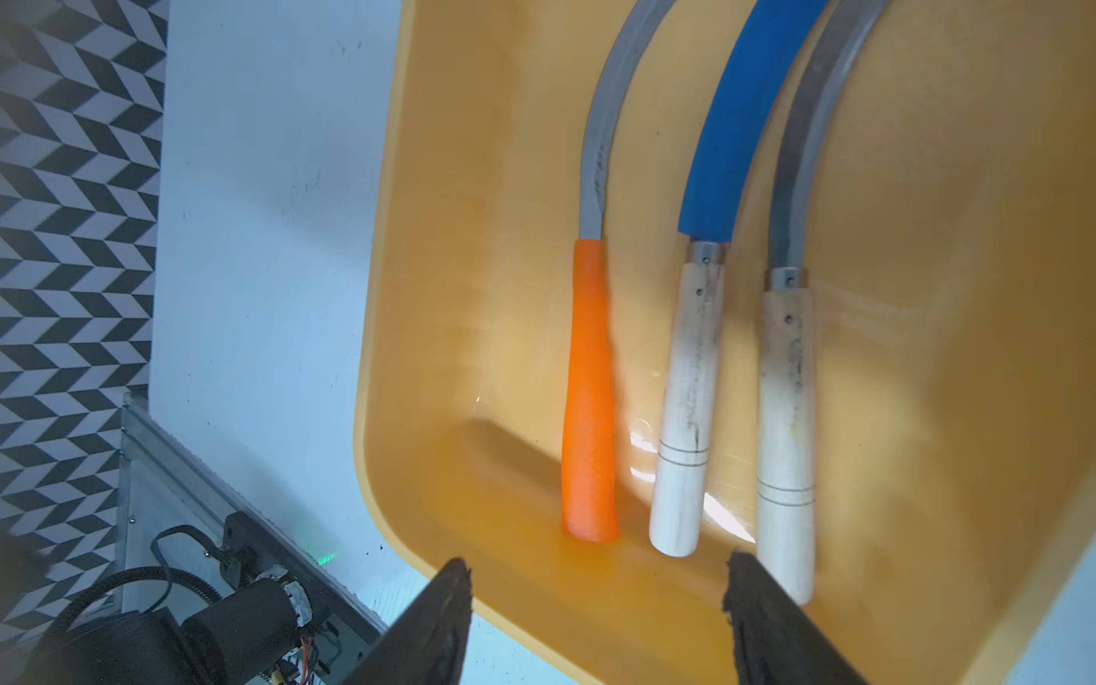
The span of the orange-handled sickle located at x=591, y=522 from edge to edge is 2.2 centimeters.
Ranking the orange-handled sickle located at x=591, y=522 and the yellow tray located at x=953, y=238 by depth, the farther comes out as the orange-handled sickle.
